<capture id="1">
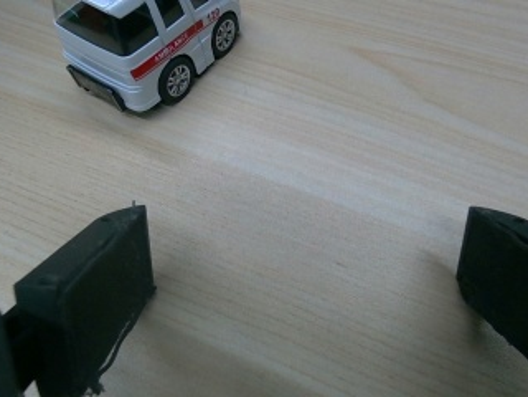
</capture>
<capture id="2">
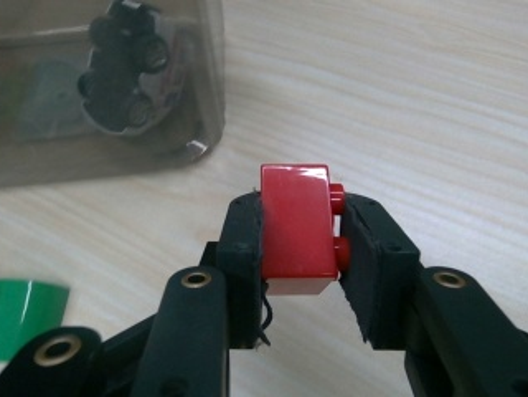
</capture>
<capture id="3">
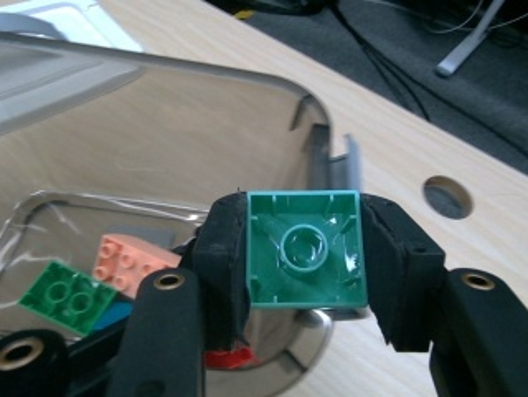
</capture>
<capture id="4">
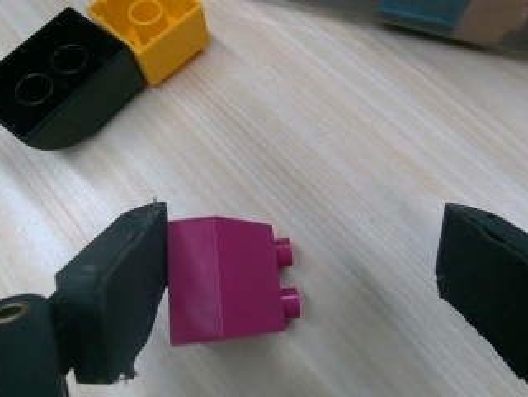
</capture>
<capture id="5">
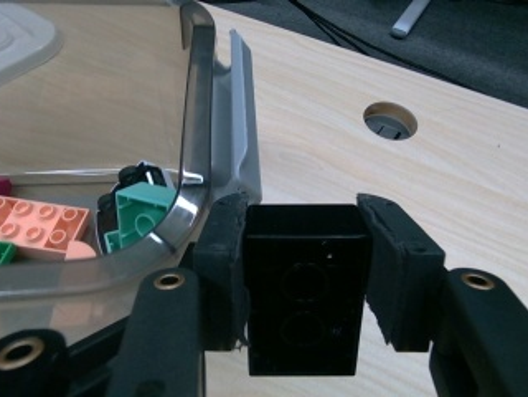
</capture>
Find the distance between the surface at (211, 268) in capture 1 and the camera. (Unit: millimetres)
102 mm or so.
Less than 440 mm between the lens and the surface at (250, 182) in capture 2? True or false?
True.
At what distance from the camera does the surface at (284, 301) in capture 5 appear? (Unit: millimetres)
Around 88 mm.
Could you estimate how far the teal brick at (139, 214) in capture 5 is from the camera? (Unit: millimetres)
182 mm or so.
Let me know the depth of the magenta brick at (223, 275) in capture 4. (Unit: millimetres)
It's 98 mm away.
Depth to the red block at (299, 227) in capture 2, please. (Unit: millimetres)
The camera is 97 mm from the red block at (299, 227) in capture 2.
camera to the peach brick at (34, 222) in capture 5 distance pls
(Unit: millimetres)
It's about 228 mm away.
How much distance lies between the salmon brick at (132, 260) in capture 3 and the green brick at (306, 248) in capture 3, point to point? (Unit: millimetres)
My estimate is 176 mm.
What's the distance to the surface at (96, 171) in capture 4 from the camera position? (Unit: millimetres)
Roughly 137 mm from the viewpoint.
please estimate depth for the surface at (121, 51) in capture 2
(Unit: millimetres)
Close to 181 mm.
